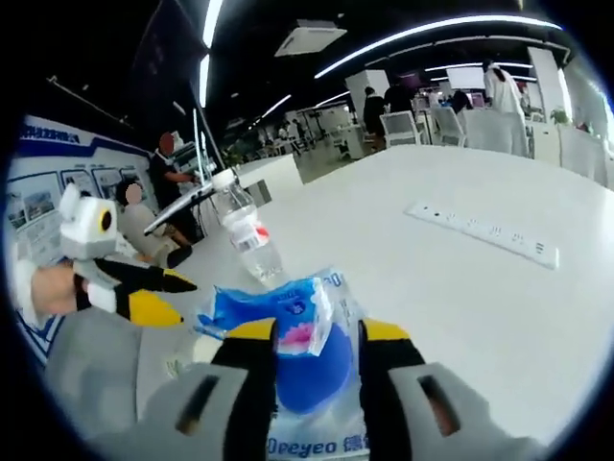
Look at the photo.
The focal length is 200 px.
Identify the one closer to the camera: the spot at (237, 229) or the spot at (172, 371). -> the spot at (172, 371)
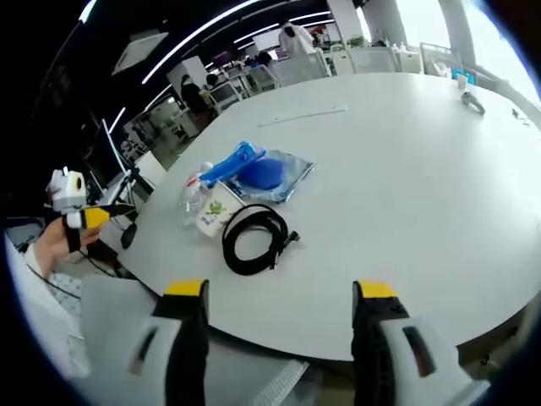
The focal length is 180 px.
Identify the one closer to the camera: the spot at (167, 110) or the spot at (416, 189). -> the spot at (416, 189)
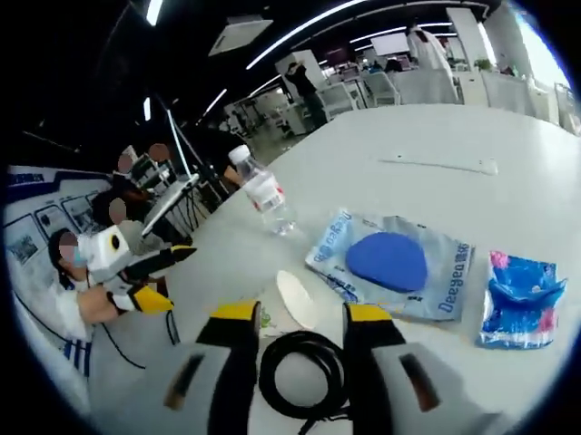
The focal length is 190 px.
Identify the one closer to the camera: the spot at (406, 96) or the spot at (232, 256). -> the spot at (232, 256)
